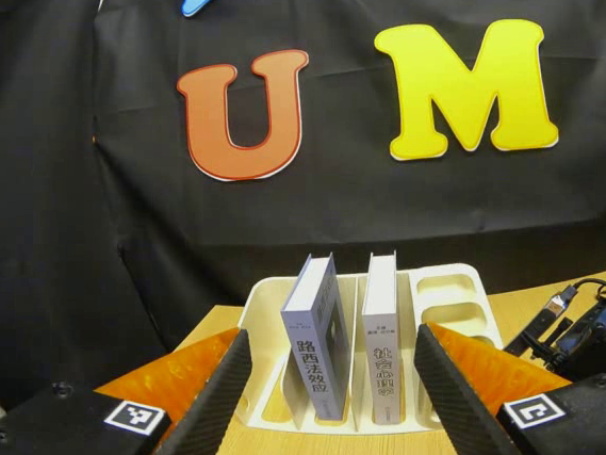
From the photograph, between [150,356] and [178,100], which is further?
[150,356]

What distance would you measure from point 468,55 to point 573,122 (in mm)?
248

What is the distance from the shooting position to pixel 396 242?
0.610 m

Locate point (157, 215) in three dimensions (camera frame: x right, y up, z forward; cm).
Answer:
(-34.6, 2.3, 74.5)

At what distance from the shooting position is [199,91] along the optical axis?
2.061 feet

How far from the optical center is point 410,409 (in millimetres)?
394

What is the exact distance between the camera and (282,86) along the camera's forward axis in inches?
23.06

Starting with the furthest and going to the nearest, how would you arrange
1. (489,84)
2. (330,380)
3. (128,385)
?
(489,84), (330,380), (128,385)

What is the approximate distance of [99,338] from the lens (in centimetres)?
70.8

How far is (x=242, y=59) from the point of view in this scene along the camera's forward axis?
59.2 centimetres

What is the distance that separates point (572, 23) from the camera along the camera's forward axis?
0.373 meters

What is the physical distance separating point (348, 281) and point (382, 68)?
418 mm

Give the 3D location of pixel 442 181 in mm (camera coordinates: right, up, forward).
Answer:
(246, 88, 554)

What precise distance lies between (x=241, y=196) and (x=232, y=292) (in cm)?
27.6

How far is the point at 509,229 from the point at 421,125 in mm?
279

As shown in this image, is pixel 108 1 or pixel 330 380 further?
pixel 108 1

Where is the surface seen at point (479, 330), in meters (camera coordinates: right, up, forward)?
(0.207, -0.149, 0.350)

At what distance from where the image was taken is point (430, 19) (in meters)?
0.466

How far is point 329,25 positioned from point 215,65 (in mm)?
253

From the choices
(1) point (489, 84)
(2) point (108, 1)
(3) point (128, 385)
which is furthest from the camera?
(2) point (108, 1)

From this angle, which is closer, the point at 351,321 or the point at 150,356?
the point at 351,321

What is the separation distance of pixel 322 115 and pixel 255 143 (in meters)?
0.145

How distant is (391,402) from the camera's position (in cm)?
34.9
